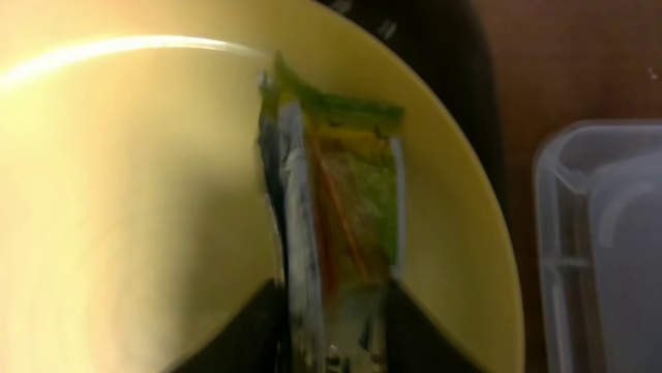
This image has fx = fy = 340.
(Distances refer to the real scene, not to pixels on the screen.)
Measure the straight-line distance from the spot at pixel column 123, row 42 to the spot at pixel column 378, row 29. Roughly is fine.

I'd say 8 cm.

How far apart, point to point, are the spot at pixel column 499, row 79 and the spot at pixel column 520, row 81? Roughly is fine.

Close to 1 cm.

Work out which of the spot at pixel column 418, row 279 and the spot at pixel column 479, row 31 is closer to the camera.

The spot at pixel column 418, row 279 is closest.

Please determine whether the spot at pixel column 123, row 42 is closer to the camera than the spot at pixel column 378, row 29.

Yep

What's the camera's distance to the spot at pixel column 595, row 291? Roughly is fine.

It's about 11 cm away.

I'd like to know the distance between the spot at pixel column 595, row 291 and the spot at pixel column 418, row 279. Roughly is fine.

~7 cm

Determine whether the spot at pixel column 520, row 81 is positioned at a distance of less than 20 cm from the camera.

Yep

